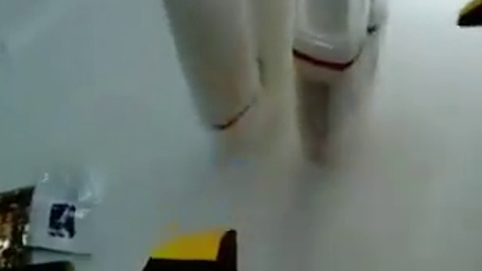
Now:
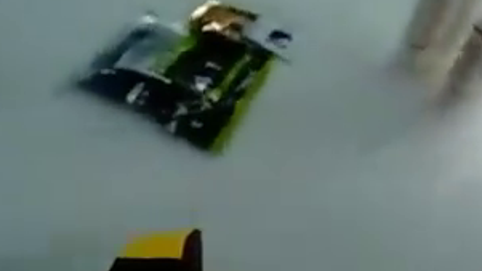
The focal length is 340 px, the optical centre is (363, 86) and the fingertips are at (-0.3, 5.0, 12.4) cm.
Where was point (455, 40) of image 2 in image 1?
[281, 70]
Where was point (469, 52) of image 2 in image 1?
[312, 93]
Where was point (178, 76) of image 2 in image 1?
out of view
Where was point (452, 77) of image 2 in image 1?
[306, 137]
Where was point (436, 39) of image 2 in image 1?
[250, 92]
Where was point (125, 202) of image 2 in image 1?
out of view
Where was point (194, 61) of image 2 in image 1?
out of view
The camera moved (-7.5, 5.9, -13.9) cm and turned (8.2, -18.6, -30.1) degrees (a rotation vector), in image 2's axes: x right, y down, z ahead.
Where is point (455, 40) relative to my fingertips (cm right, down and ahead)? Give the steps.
In image 1: (281, 70)
Lens distortion: small
With the camera's turn undone = (281, 70) rotated by (-8.2, 18.6, 30.1) degrees = (394, 107)
Shift in y = 107 - 40 = 67 px
Pixels from centre = 107 - 86 = 21 px
Depth = (focal length * move down - pixels from centre * move ahead) / shift = (340 * 5.9 - 21 * (-13.9)) / 67 = (2006 - (-291.9)) / 67 = 2297.9 / 67 = 34.3 cm
Right of the camera: about 9.6 cm
Down from the camera: about -4.7 cm
From the fingertips = (right, down, depth) - fingertips = (9.6, -4.7, 34.3) - (-0.3, 5.0, 12.4) = (9.9, -9.7, 21.9) cm
Would closing now pinch that exact spot? no
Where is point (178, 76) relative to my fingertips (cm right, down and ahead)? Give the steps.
In image 1: out of view, so can't triangulate
Depth by eye: about 24.9 cm
Right of the camera: about -15.2 cm
Down from the camera: about -0.8 cm
From the fingertips = (right, down, depth) - fingertips = (-15.2, -0.8, 24.9) - (-0.3, 5.0, 12.4) = (-14.9, -5.8, 12.5) cm
Would closing now pinch that exact spot? no
